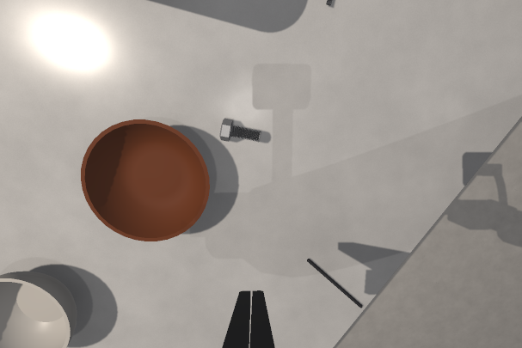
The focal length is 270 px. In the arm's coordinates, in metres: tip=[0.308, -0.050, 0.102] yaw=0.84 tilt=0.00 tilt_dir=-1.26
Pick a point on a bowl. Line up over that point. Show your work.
Bowl: pixel (144, 180)
Going straight down, the gripper lands at: (255, 213)
Error right in the image ~ -0.092 m
Error up in the image ~ 0.033 m
Image right, in the arm's axes = (cos(yaw), sin(yaw)) = (cos(0.84), sin(0.84)) = (0.667, 0.745)
Image up, in the arm's axes = (-sin(yaw), cos(yaw)) = (-0.745, 0.667)
Move = error right * image right + error up * image up = -0.092 * (0.667, 0.745) + 0.033 * (-0.745, 0.667) = (-0.086, -0.047) m
Target = tip + move = (0.308, -0.050) + (-0.086, -0.047) = (0.222, -0.097) m
Length of the move = sqrt((-0.086)**2 + (-0.047)**2) = 0.098 m
Already lined up (within 0.02 m)? 0.098 >= 0.02, so no
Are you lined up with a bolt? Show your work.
Bolt: pixel (240, 132)
Going straight down, the gripper lands at: (255, 213)
Error right in the image ~ -0.011 m
Error up in the image ~ 0.074 m
Image right, in the arm's axes = (cos(yaw), sin(yaw)) = (cos(0.84), sin(0.84)) = (0.667, 0.745)
Image up, in the arm's axes = (-sin(yaw), cos(yaw)) = (-0.745, 0.667)
Move = error right * image right + error up * image up = -0.011 * (0.667, 0.745) + 0.074 * (-0.745, 0.667) = (-0.062, 0.041) m
Target = tip + move = (0.308, -0.050) + (-0.062, 0.041) = (0.246, -0.009) m
Length of the move = sqrt((-0.062)**2 + 0.041**2) = 0.074 m
Lined up (within 0.02 m)? 0.074 >= 0.02, so no
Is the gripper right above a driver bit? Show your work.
Driver bit: pixel (334, 283)
Going straight down, the gripper lands at: (255, 213)
Error right in the image ~ 0.073 m
Error up in the image ~ -0.069 m
Image right, in the arm's axes = (cos(yaw), sin(yaw)) = (cos(0.84), sin(0.84)) = (0.667, 0.745)
Image up, in the arm's axes = (-sin(yaw), cos(yaw)) = (-0.745, 0.667)
Move = error right * image right + error up * image up = 0.073 * (0.667, 0.745) + (-0.069) * (-0.745, 0.667) = (0.100, 0.008) m
Target = tip + move = (0.308, -0.050) + (0.100, 0.008) = (0.408, -0.042) m
Length of the move = sqrt(0.100**2 + 0.008**2) = 0.100 m
Lined up (within 0.02 m)? 0.100 >= 0.02, so no
